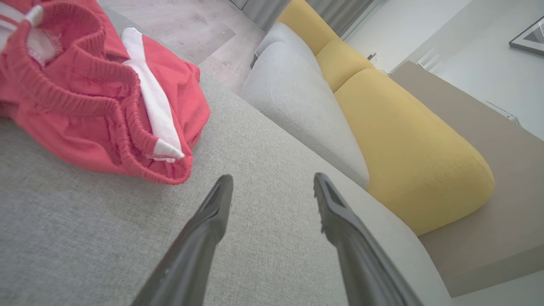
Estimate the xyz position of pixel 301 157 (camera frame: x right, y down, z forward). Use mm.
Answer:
(58, -9, 410)

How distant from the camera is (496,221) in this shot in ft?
2.397

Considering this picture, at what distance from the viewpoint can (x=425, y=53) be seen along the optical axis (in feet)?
5.366

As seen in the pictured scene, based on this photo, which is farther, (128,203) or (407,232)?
(407,232)

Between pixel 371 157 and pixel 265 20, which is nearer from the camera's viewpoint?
pixel 371 157

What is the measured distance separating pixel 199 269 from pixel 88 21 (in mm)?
202

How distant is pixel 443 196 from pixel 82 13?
988 mm

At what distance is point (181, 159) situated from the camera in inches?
6.15

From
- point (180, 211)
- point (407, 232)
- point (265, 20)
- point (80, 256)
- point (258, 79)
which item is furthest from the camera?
point (265, 20)

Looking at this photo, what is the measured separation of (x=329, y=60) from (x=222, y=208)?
7.687 ft

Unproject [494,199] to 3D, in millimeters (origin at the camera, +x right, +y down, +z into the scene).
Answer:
(875, 149, 772)

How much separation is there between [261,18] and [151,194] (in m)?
3.799

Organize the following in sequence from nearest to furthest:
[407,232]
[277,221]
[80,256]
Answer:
[80,256]
[277,221]
[407,232]

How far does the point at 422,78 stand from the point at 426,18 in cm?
77.5

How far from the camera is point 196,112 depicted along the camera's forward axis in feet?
0.693

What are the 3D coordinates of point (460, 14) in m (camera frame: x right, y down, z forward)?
(1.416, -1.106, 1.454)

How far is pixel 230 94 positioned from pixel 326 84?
3.977 feet

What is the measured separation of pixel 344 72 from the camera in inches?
65.90

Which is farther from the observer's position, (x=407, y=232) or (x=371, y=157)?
(x=371, y=157)

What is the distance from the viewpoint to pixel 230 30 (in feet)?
6.737

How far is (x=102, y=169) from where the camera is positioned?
148mm

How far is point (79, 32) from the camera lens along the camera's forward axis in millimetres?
149

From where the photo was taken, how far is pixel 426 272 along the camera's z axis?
1.624ft
